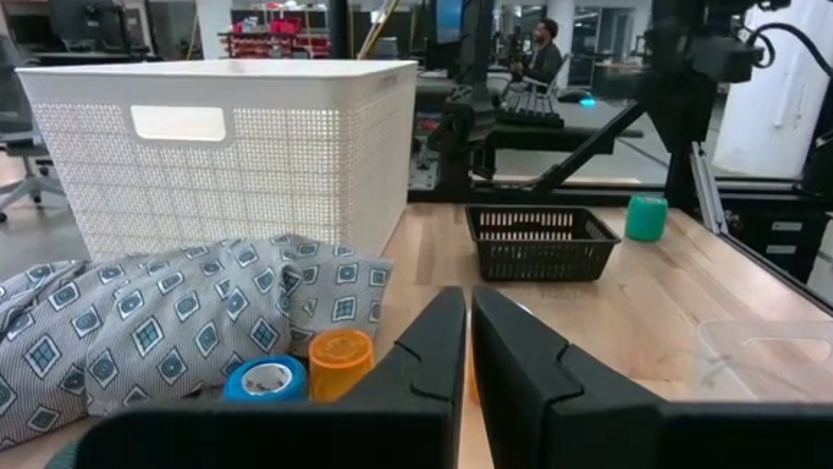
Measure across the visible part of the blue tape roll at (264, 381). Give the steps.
Physical size ≈ 4.8 cm
Opposite edges: (228, 378), (306, 378)
Apparent size = 306 - 228 = 78 px
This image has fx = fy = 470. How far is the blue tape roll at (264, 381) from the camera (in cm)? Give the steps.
Depth = focal length * physical size / apparent size = 470 * 4.8 / 78 = 28.9 cm
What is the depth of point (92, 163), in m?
0.397
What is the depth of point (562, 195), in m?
0.788
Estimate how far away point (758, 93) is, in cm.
340.6
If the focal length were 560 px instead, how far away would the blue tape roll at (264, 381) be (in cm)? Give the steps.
Depth = focal length * physical size / apparent size = 560 * 4.8 / 78 = 34.5 cm
